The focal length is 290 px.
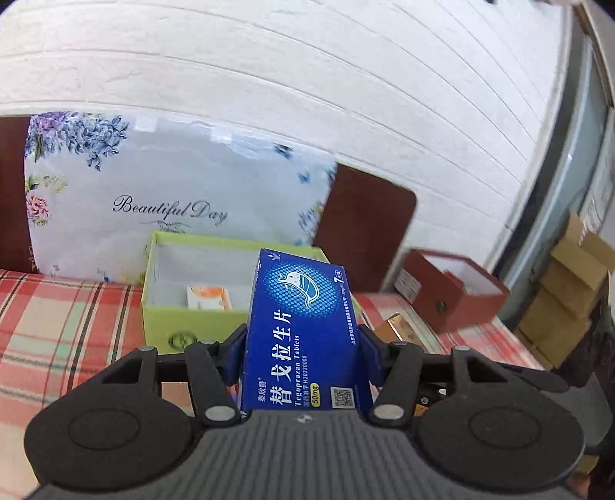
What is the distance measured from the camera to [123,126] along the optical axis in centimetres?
28.6

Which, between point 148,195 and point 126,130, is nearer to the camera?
point 126,130

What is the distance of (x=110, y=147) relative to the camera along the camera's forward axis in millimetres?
290

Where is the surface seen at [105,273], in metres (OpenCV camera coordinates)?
(-0.316, 0.020, 0.377)

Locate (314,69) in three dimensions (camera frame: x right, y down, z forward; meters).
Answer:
(0.016, -0.283, 0.357)

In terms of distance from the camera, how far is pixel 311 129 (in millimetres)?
410

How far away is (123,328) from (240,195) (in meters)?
0.25

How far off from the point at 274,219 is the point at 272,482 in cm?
41.8

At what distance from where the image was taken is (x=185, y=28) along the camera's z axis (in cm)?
26.1

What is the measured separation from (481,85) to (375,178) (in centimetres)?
37.3

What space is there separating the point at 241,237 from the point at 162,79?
0.27 metres

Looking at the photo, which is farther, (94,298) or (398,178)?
(398,178)

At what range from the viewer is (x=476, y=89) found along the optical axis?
0.46m

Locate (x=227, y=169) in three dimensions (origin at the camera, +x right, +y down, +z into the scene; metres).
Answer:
(-0.105, -0.126, 0.374)

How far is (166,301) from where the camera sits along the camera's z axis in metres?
0.39

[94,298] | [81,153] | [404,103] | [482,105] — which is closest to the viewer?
[81,153]

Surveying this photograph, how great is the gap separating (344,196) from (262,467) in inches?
18.01

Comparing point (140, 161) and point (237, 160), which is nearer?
point (140, 161)

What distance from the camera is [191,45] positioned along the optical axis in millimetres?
278

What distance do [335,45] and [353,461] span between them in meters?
0.47

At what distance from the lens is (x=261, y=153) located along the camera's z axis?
380 mm

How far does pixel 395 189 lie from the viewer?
1.648ft

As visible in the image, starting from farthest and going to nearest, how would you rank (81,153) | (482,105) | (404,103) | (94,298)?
(482,105) > (404,103) > (94,298) > (81,153)
